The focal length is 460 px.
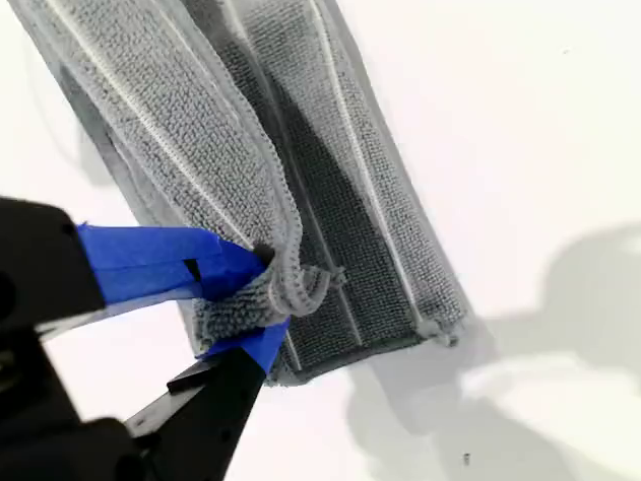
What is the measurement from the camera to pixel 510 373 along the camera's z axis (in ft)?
0.523

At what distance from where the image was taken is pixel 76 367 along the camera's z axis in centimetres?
25.0

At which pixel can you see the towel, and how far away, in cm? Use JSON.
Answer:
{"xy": [332, 180], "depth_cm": 15.5}

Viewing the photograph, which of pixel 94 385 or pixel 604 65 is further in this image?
pixel 94 385

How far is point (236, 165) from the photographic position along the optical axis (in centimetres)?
13.5

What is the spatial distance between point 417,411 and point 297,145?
0.109 meters

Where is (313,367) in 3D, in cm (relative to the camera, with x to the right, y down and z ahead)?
(-0.3, 4.6, 16.5)

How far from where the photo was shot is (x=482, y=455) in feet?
0.552

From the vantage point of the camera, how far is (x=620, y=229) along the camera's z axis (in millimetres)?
140

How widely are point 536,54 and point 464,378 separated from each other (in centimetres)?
11.1

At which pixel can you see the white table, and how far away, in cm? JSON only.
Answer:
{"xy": [546, 119], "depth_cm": 14.2}

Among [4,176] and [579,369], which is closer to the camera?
[579,369]

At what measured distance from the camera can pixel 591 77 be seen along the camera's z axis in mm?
136

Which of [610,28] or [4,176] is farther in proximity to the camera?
[4,176]

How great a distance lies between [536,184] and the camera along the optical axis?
0.480 ft

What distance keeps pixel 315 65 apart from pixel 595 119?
0.088m

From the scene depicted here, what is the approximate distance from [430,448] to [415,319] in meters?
0.058

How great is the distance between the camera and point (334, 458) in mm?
193

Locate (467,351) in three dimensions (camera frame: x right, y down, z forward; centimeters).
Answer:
(5.2, 3.9, 16.3)
